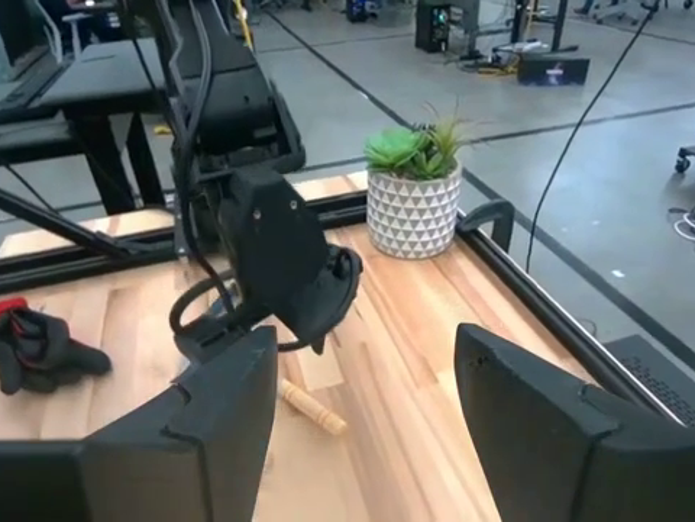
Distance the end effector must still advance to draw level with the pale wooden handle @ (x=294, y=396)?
Approx. 30.8 cm
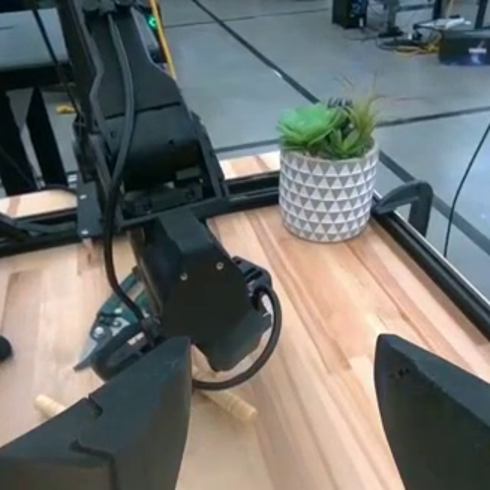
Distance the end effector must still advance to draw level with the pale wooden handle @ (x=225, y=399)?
Approx. 29.5 cm
